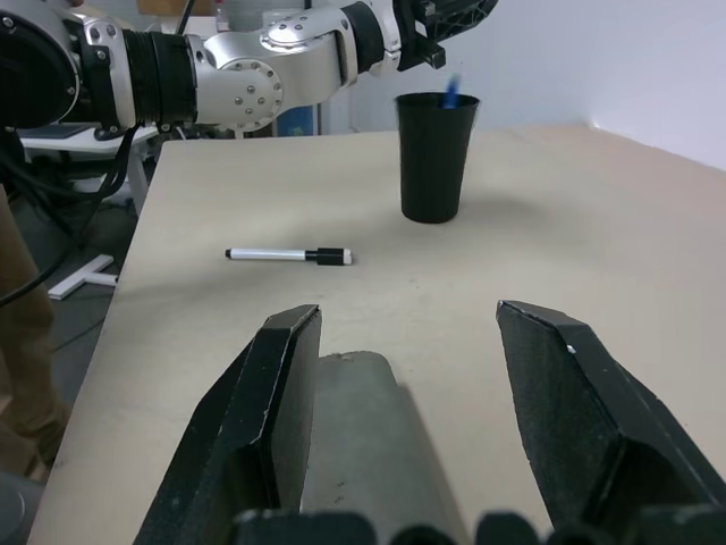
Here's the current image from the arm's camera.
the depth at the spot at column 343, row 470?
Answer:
18.7 cm
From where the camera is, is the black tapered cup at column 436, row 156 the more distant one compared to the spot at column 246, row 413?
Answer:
yes
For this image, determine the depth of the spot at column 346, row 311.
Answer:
32.6 cm
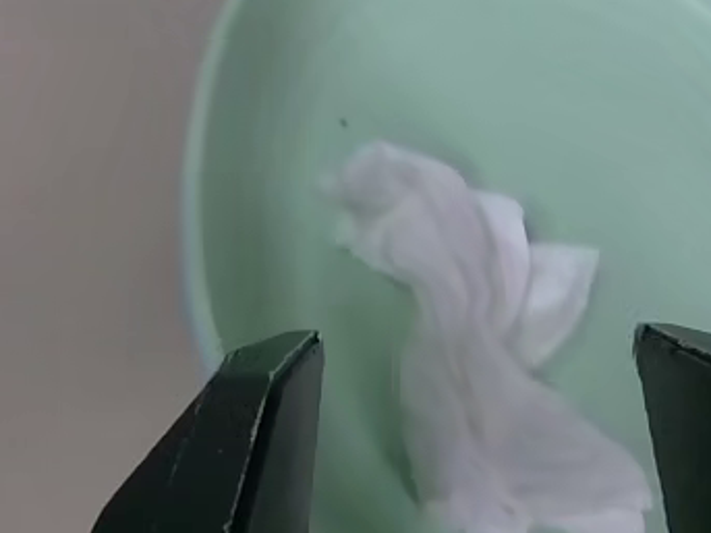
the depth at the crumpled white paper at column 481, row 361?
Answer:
15.6 cm
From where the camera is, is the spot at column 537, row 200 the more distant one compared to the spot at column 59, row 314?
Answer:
yes
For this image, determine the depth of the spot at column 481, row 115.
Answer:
18.9 cm
